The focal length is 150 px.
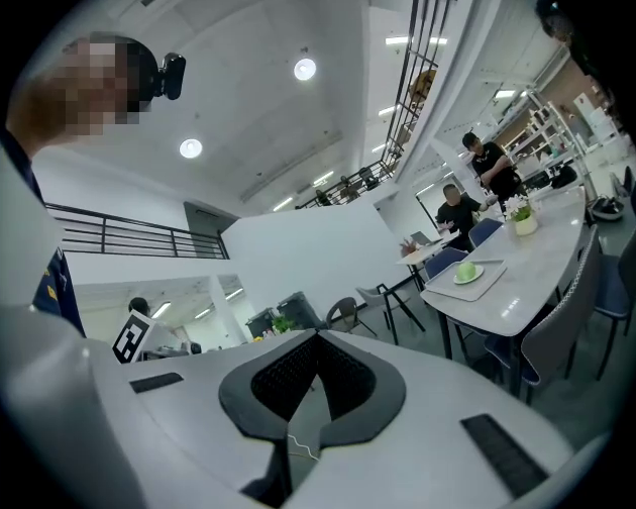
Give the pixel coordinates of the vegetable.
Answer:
(467,272)

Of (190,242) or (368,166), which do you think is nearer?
(190,242)

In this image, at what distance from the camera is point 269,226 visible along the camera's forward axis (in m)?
3.633

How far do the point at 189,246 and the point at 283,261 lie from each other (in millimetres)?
2293

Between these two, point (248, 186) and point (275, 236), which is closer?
point (275, 236)

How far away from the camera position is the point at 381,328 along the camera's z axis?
6.612ft

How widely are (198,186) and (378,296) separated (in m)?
5.349

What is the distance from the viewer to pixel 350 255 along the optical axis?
3.274m

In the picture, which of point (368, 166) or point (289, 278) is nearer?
point (289, 278)

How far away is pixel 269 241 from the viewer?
11.743 ft

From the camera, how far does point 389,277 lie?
3143 millimetres

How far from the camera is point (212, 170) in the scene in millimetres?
3702

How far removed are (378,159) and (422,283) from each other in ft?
17.220

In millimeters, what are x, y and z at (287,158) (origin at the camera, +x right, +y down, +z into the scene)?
(-1112, -3505, 4970)

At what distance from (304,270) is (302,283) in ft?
0.970

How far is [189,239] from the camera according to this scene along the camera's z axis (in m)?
2.948

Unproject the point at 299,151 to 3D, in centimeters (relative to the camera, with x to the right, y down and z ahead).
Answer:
(-67.6, -373.8, 495.6)

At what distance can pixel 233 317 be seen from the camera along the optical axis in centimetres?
292.8
